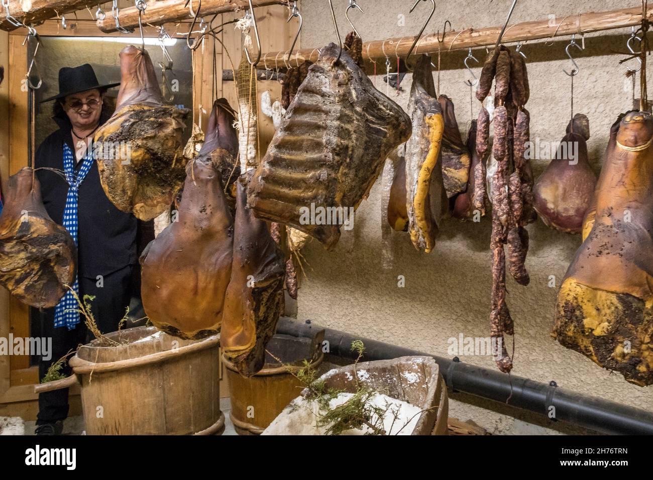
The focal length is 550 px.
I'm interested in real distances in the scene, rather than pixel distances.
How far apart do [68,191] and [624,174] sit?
3772 mm

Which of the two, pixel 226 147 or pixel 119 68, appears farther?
pixel 119 68

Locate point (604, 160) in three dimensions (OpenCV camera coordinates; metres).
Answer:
(0.99, -0.28, 1.98)

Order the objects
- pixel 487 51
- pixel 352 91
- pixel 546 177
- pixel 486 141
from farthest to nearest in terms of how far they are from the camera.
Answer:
pixel 487 51
pixel 546 177
pixel 486 141
pixel 352 91

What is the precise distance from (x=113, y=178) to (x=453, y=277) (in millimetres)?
2254

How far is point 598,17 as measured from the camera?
2.41m

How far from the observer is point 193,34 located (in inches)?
170

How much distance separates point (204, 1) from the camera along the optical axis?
2.47 metres

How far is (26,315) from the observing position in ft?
14.1

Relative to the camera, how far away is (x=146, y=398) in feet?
10.6

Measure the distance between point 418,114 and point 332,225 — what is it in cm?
72

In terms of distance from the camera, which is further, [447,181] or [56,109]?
[56,109]

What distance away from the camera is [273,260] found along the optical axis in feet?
6.57

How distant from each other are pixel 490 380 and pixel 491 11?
7.36 feet

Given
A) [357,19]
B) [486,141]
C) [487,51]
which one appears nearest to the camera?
[486,141]

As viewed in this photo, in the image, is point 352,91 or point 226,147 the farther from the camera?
point 226,147

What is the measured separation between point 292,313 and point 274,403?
51.1 inches

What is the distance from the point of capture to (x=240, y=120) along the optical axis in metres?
2.52

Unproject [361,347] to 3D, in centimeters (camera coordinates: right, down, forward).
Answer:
(21, 64, 329)

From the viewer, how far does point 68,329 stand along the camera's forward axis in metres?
4.18

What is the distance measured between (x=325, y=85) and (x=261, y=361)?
1089 millimetres

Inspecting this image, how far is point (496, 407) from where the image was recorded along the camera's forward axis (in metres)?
3.55

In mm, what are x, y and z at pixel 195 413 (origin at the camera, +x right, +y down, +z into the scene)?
(-820, 1088, 3473)
